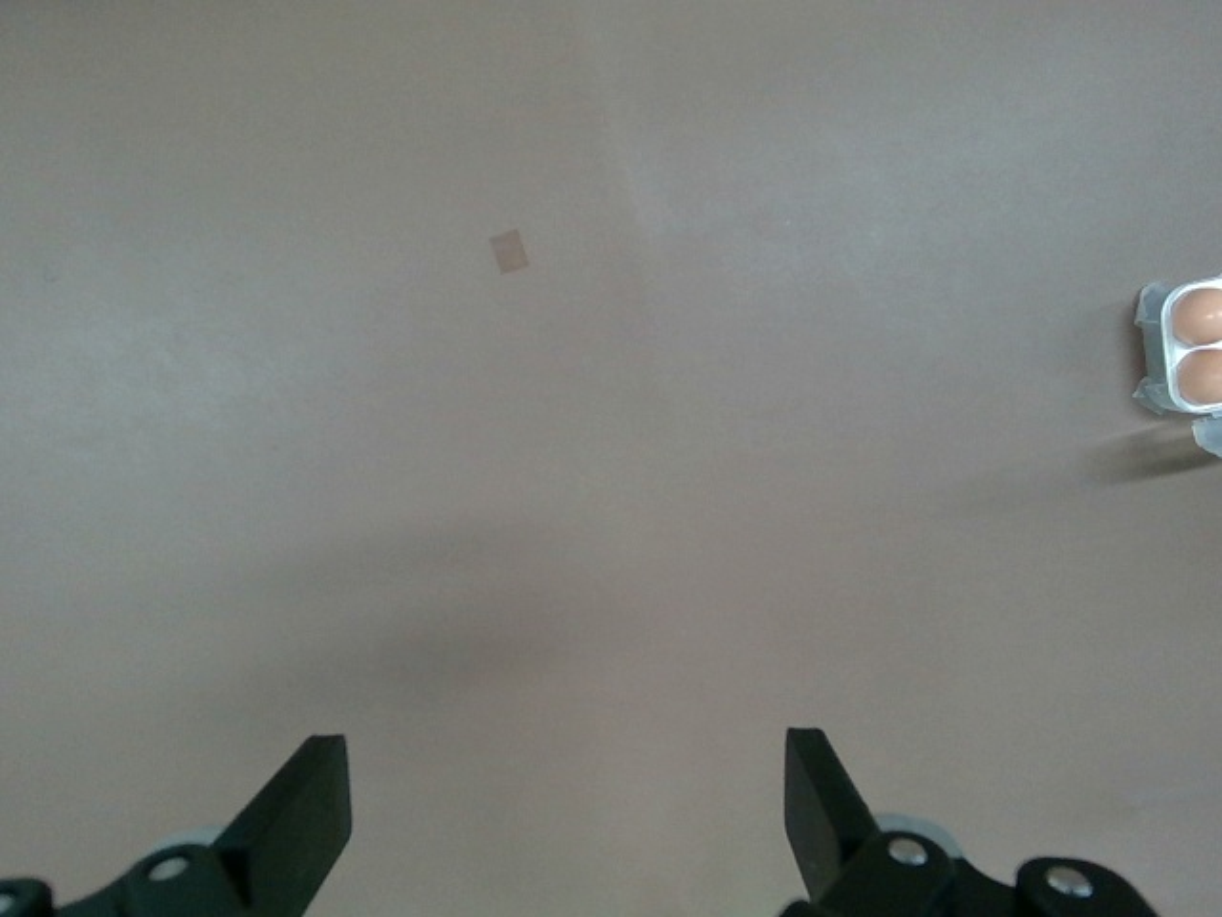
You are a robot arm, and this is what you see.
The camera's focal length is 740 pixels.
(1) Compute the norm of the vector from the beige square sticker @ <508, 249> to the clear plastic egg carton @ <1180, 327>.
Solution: roughly 51.1 centimeters
